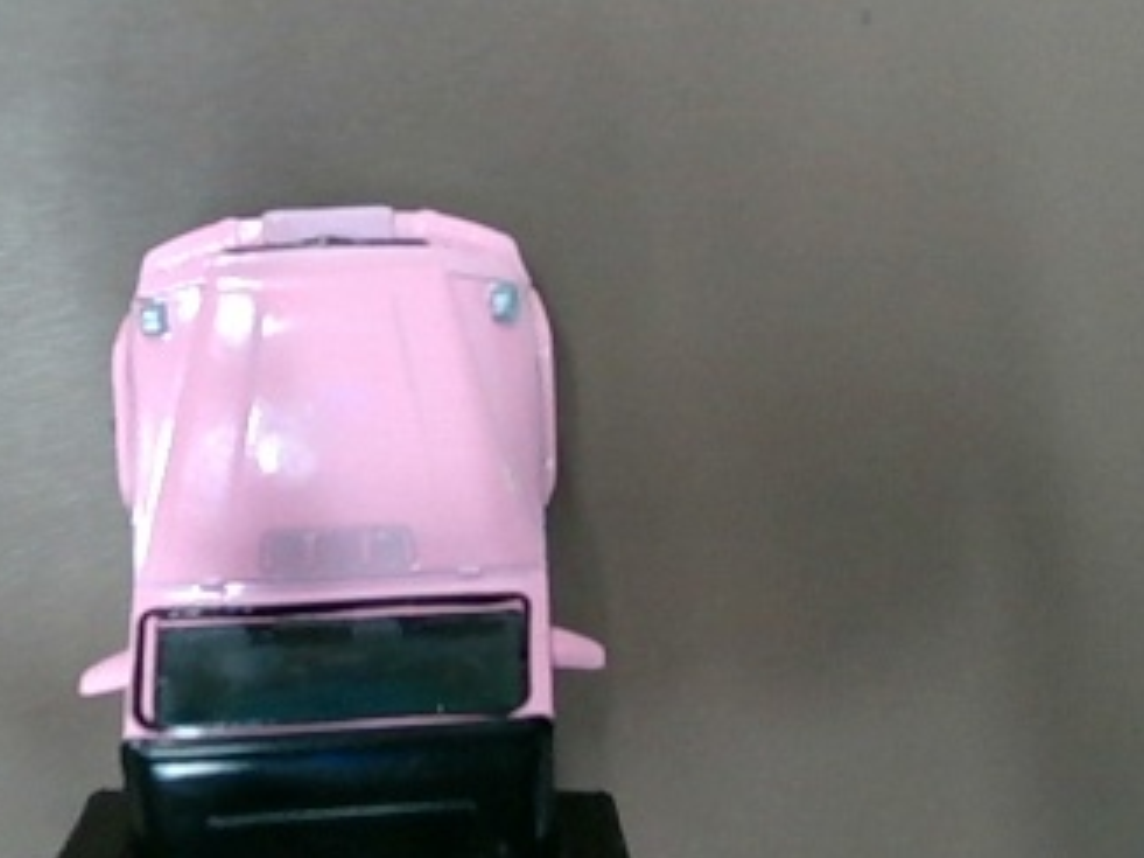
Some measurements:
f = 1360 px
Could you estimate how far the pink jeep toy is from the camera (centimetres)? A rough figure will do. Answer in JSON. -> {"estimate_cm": 15}
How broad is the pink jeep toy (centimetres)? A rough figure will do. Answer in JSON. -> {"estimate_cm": 5}
